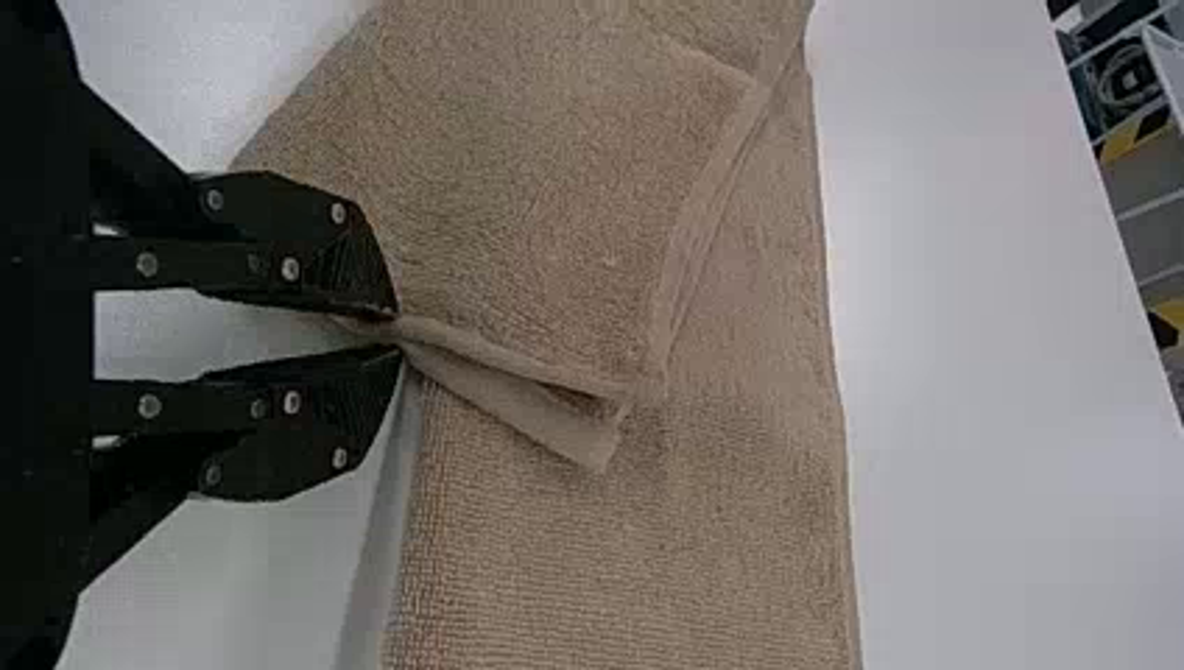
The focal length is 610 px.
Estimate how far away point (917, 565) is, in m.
0.251
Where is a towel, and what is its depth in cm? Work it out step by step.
Location: (529, 129)
Opposite edges: (306, 83), (709, 240)
Span in pixels = sqrt((709 - 306)**2 + (240 - 83)**2) = 433 px
Actual span ~ 16.5 cm
Depth = focal length * actual span / span in pixels = 610 * 16.5 / 433 = 23.2 cm
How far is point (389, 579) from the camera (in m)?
0.176
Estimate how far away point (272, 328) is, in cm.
18.8
